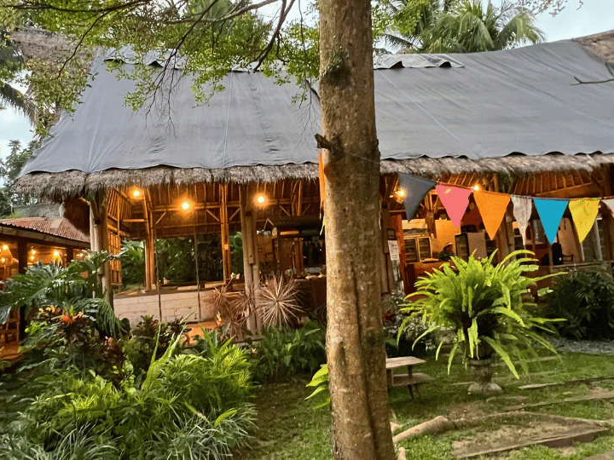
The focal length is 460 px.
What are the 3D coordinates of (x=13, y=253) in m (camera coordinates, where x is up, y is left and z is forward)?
(-0.53, 6.57, 9.79)

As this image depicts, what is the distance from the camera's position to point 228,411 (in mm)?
3640

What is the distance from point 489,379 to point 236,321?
3420mm

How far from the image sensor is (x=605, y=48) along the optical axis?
11.0 metres

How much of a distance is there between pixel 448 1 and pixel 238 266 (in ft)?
41.2

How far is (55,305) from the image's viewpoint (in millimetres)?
4630

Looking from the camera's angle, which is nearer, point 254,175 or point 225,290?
point 254,175

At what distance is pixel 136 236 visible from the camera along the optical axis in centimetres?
1208

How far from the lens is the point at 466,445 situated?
3562 mm

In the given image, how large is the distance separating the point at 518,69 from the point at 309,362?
817 centimetres

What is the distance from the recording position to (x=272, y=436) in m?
3.91

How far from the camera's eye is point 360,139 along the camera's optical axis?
106 inches

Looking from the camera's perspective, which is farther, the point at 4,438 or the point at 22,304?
the point at 22,304

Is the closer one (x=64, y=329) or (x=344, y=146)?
(x=344, y=146)

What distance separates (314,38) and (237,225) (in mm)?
7721

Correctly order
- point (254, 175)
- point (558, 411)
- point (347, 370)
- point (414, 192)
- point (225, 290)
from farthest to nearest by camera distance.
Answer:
point (225, 290) → point (254, 175) → point (414, 192) → point (558, 411) → point (347, 370)

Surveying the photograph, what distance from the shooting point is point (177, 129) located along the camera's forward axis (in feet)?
22.6

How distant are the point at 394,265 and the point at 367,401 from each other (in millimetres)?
5796

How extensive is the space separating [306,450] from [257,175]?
355 centimetres

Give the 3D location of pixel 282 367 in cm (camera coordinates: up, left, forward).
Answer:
(-166, 30, 554)

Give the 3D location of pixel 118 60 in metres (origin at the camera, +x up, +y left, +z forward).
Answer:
(1.85, 2.05, 4.87)

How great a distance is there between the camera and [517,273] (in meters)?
4.47

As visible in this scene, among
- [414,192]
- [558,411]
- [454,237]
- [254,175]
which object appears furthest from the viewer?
[454,237]
